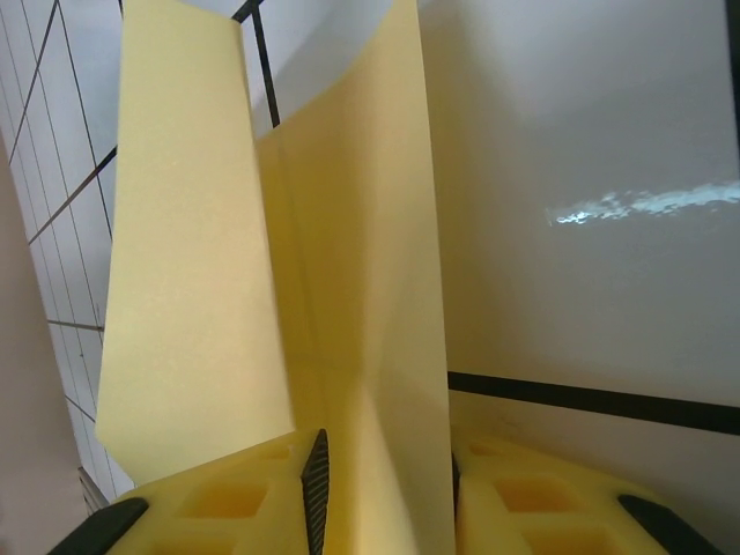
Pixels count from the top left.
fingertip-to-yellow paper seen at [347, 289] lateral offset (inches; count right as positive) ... -0.3
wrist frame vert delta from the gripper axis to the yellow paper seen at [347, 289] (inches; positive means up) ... 0.9
